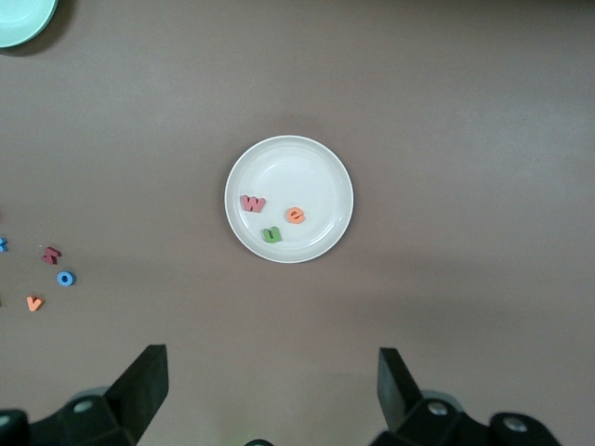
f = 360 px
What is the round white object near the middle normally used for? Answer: Serving or holding food.
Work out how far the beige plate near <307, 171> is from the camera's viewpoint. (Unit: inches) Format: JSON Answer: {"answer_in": 22.2}
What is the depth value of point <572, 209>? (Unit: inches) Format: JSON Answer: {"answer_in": 23.1}
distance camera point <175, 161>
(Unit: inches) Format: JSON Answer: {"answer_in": 22.5}
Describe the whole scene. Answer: A white plate holding three small colourful letters sits on a plain greyish-brown surface, with more small letters scattered to the left. Part of a light turquoise dish shows in the top left corner. Black gripper parts reach in from the bottom edge.
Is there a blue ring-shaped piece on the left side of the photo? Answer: Yes, a blue ring-shaped piece lies on the left side.
